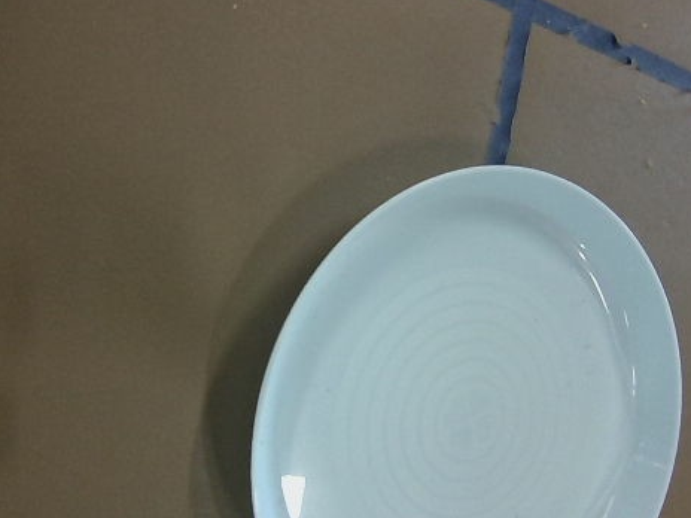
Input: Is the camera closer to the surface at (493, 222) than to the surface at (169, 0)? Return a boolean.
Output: False
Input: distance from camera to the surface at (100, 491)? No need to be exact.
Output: 20 cm.
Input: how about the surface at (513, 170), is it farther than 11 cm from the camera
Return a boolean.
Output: True
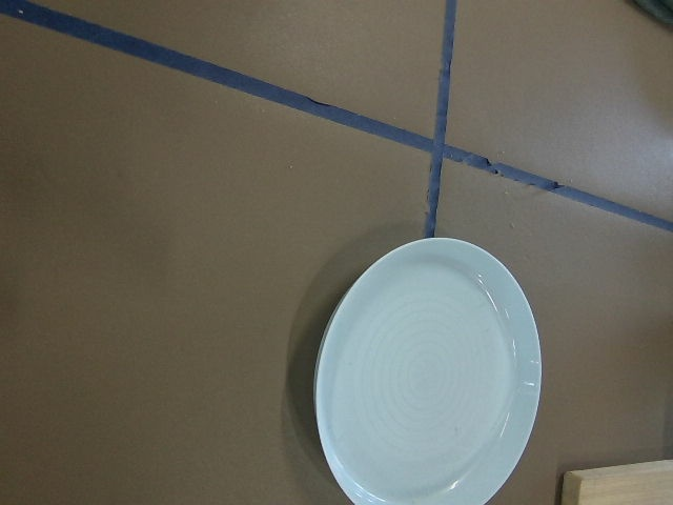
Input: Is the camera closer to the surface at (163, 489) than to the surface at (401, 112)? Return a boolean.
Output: True
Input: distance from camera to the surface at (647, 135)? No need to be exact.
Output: 48 cm.
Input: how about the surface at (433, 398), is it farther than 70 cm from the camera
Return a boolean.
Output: False
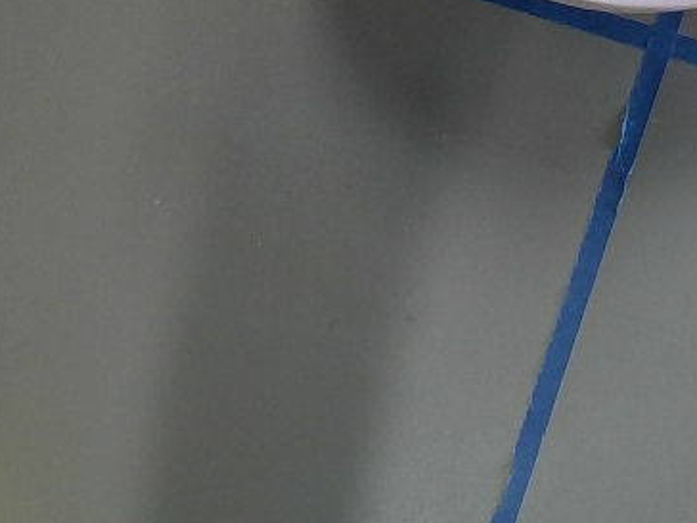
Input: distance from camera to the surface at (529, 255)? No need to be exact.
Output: 36 cm.
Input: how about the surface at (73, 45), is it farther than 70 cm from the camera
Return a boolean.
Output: False
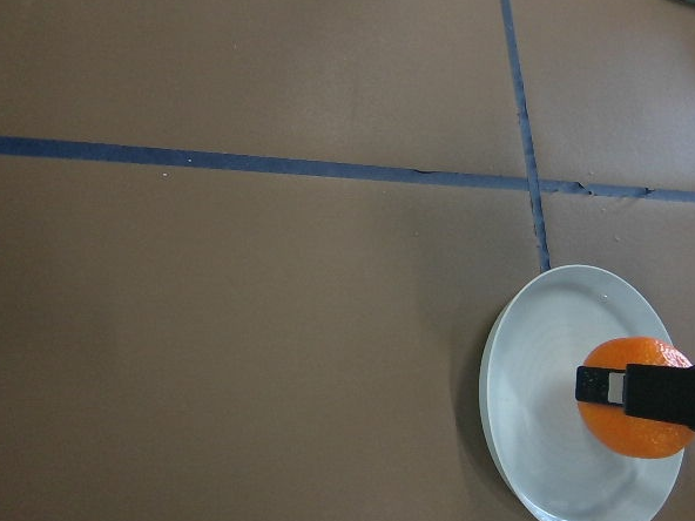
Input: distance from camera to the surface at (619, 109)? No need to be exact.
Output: 48 cm.
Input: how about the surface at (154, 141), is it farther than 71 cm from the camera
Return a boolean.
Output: False
